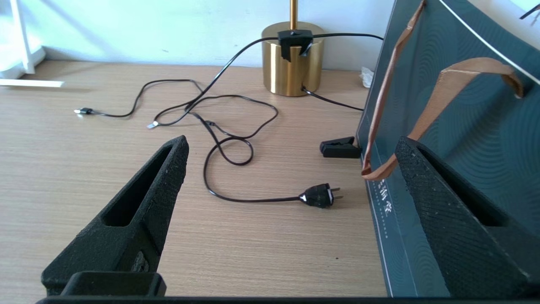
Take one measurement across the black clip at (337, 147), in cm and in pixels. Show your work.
Real span: about 6.1 cm
Edges: (319, 147), (358, 147)
Apparent span = 358 - 319 = 39 px
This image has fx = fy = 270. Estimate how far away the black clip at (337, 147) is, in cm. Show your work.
Depth = focal length * real span / apparent span = 270 * 6.1 / 39 = 42.2 cm
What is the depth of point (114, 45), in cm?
62.0
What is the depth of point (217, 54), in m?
0.622
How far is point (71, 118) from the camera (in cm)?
50.2
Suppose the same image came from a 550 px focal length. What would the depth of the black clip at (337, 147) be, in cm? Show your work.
Depth = focal length * real span / apparent span = 550 * 6.1 / 39 = 86.0 cm
